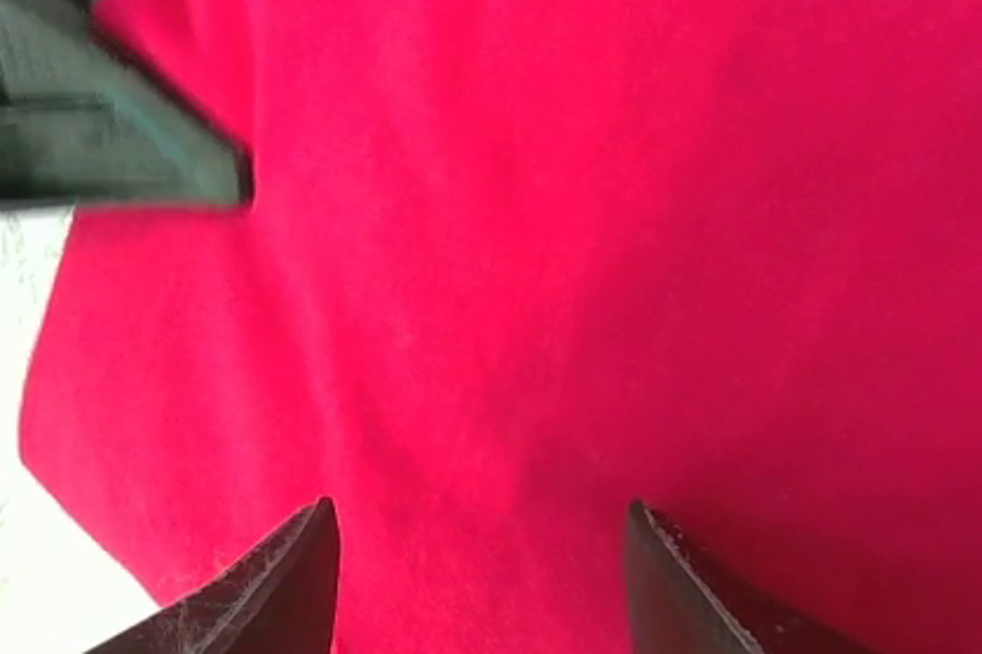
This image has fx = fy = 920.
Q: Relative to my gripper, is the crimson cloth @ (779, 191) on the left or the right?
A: right
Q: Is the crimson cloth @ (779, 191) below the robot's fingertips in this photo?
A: no
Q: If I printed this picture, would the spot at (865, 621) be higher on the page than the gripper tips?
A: no
